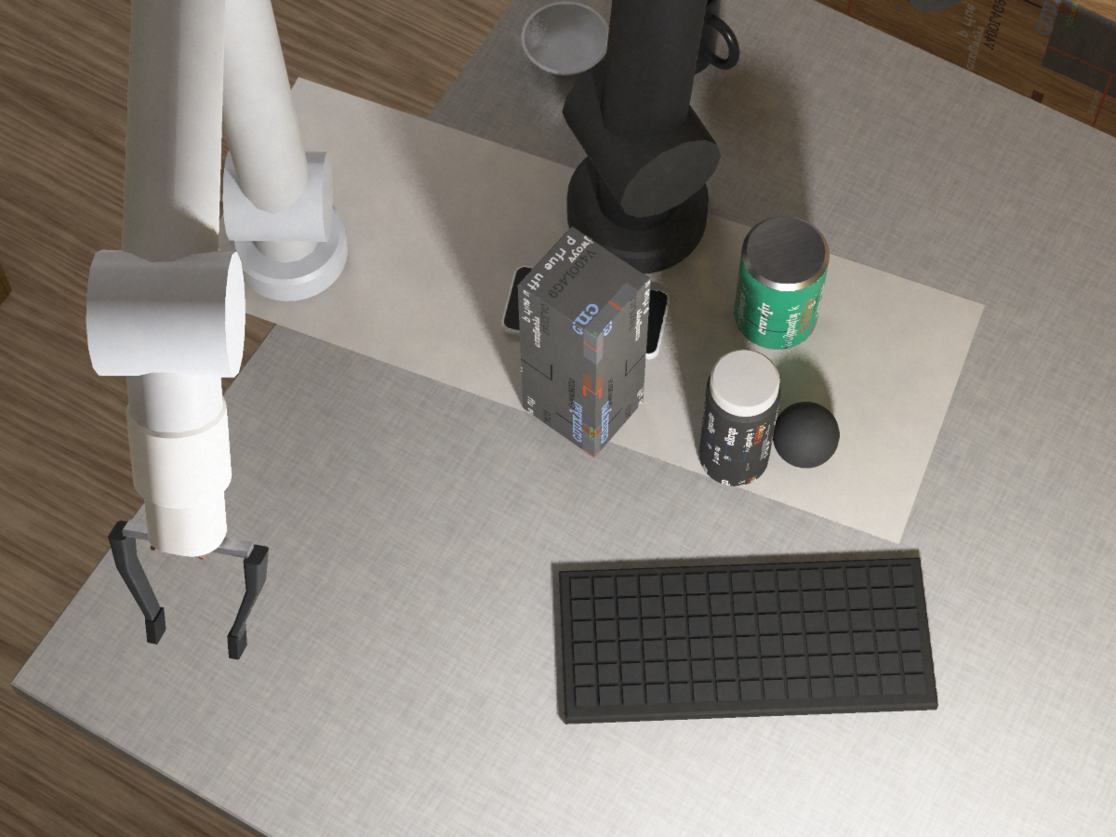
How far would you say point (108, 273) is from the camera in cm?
134.3

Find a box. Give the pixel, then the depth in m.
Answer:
(583,340), 1.732 m

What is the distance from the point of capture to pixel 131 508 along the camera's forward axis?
290.2cm

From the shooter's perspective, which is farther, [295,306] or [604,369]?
[295,306]

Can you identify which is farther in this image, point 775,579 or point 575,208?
point 575,208

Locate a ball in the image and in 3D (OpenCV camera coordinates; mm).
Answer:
(805,434), at (207, 14, 1850)

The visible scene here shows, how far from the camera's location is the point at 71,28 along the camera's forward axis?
3.256 m

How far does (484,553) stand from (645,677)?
177mm

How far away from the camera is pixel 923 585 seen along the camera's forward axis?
183.2cm

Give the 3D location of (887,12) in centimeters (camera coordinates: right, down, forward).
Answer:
(35.6, -43.9, 239.4)

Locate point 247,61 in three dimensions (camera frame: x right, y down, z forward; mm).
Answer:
(-232, -267, 1658)

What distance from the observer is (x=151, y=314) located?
4.382ft

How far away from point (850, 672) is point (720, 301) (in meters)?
0.369

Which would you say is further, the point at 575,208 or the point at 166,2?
the point at 575,208

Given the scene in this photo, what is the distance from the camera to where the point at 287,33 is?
3.249 m

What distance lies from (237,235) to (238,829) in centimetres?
104.9

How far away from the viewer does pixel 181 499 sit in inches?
55.91

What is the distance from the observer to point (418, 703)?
180.1 cm

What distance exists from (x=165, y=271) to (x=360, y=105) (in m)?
0.755
